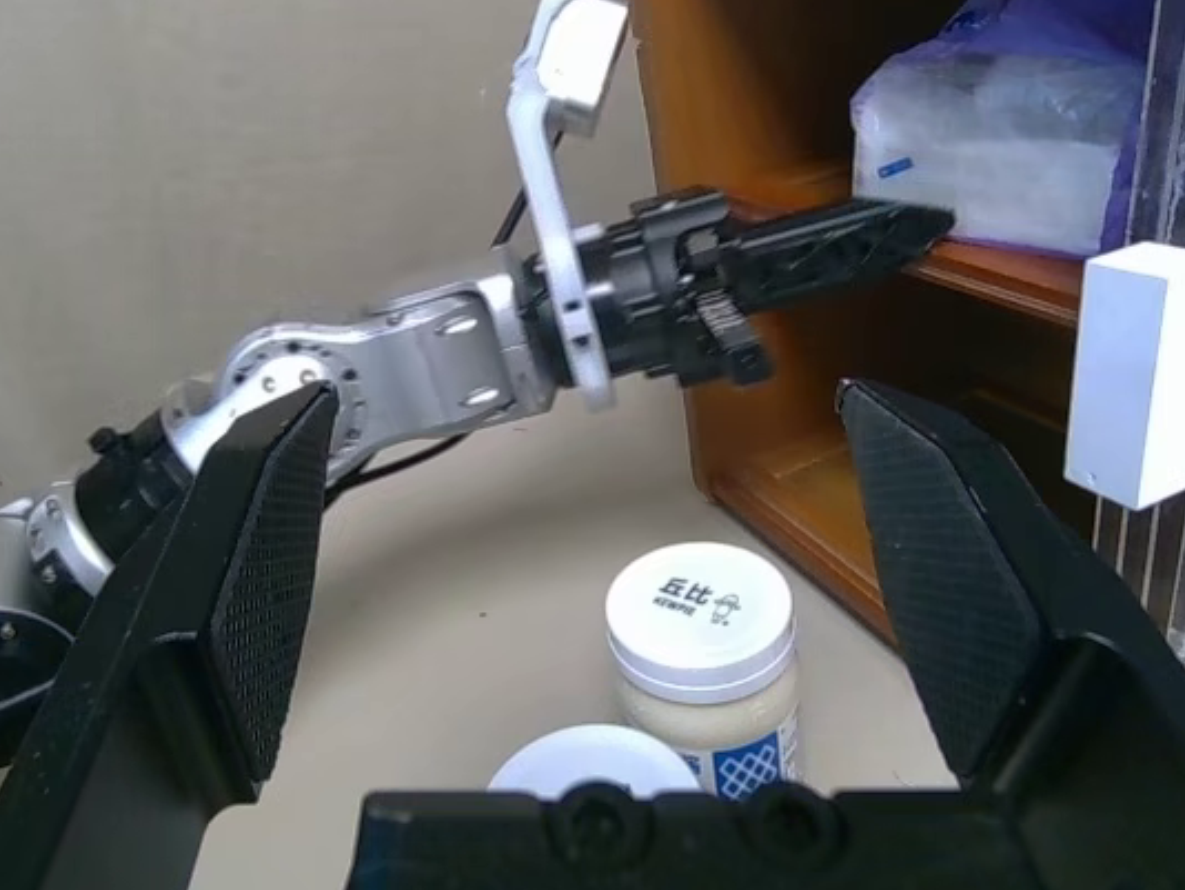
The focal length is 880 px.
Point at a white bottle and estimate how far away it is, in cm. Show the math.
Pixel: (697, 611)
Edge pixels: (620, 679), (795, 666)
Size in pixels = √((795 − 620)² + (679 − 666)²) = 175 px
Physical size ≈ 4.8 cm
Distance = focal length × physical size / size in pixels = 880 × 4.8 / 175 = 24.1 cm
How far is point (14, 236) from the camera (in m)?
0.77
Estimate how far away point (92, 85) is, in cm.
74.0
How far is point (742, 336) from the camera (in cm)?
26.6
